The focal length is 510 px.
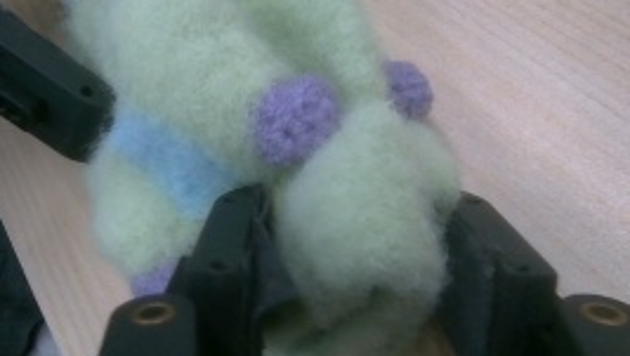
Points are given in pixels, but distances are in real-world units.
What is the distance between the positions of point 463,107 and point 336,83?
0.129ft

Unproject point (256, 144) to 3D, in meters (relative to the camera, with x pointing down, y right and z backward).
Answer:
(-0.006, -0.011, -0.092)

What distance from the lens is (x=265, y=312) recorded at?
76 millimetres

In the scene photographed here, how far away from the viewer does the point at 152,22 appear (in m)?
0.118

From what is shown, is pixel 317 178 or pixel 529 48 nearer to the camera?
pixel 317 178

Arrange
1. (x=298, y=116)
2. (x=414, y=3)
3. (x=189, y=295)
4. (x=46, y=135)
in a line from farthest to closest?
1. (x=414, y=3)
2. (x=46, y=135)
3. (x=298, y=116)
4. (x=189, y=295)

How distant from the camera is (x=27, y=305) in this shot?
0.280m

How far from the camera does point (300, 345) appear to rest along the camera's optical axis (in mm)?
89

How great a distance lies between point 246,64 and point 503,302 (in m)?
0.074

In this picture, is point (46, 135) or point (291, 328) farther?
point (46, 135)

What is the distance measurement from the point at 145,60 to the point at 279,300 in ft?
0.225

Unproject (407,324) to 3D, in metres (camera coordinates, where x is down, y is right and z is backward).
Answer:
(0.024, 0.015, -0.086)

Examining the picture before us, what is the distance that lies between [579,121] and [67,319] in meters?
0.144

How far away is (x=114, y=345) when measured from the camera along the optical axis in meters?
0.060

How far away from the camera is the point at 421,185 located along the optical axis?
3.37 inches

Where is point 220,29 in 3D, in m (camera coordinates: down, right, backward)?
(-0.034, -0.022, -0.117)

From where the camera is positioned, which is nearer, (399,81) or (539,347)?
(539,347)

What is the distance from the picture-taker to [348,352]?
87 millimetres

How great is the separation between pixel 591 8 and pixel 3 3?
22.2 centimetres

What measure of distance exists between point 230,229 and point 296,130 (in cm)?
2.2

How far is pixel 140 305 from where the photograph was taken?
0.068m

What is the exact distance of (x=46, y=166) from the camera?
0.565 feet

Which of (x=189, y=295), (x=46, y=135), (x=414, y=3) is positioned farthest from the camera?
(x=414, y=3)
